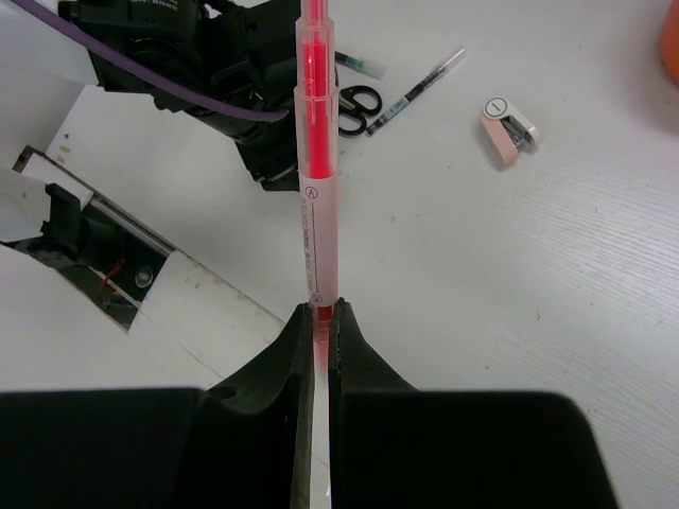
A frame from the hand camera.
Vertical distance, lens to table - 427 mm
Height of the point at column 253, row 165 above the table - 101 mm
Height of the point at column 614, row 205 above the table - 0 mm
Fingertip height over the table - 290 mm
